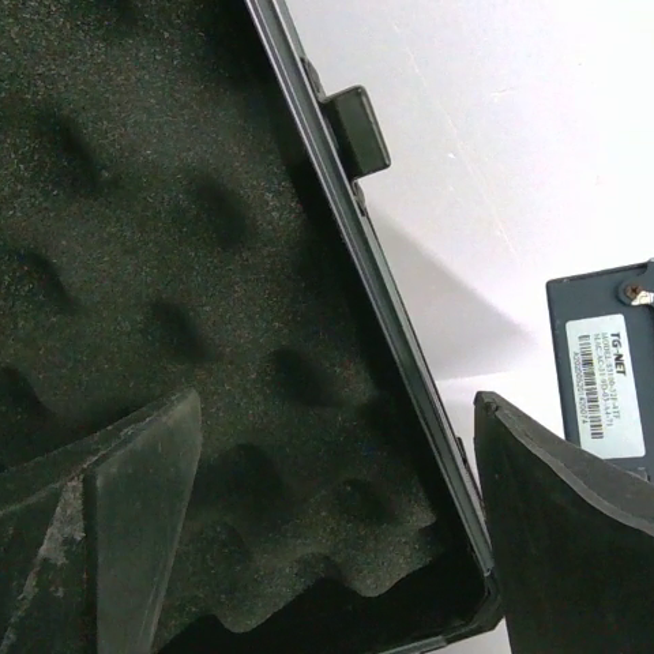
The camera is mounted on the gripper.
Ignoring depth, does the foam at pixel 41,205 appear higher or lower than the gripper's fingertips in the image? In the image, the foam at pixel 41,205 appears higher than the gripper's fingertips.
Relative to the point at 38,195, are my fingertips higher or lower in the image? The fingertips are lower in the image.
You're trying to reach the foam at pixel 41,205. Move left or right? Left, no doubt.
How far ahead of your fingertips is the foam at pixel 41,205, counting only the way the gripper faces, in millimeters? 29 millimeters or so.
